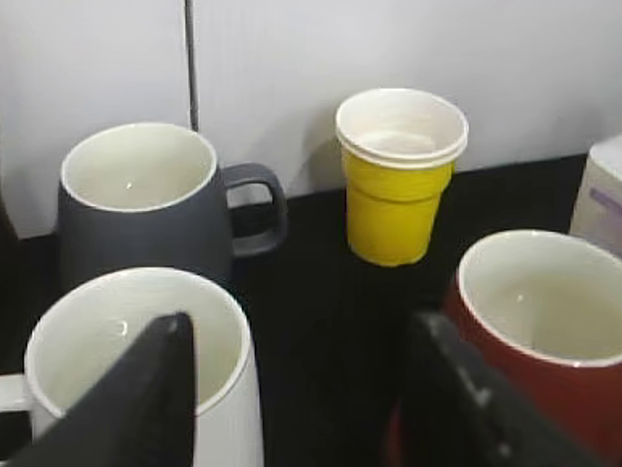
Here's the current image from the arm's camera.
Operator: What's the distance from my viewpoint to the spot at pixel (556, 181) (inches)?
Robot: 20.4
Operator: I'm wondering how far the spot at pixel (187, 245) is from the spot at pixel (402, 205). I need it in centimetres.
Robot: 11.6
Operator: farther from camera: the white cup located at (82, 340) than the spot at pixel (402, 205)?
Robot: no
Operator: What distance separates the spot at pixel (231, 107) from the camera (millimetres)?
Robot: 446
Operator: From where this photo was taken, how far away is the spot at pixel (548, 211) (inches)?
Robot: 19.4
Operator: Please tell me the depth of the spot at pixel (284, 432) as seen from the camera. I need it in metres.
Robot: 0.353
